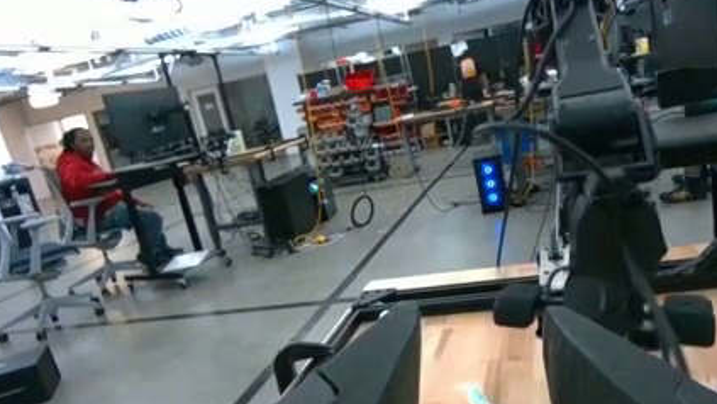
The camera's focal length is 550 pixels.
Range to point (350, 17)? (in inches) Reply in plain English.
Along the camera's viewing axis, point (350, 17) is 192.7 in out.
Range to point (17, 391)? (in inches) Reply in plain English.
Along the camera's viewing axis, point (17, 391) is 98.0 in out.
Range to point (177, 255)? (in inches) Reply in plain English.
Along the camera's viewing axis, point (177, 255) is 148.8 in out.
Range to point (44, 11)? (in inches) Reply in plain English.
Along the camera's viewing axis, point (44, 11) is 178.1 in out.
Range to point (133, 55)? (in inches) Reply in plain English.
Along the camera's viewing axis, point (133, 55) is 193.0 in out.
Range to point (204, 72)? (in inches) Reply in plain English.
Along the camera's viewing axis, point (204, 72) is 194.0 in out.
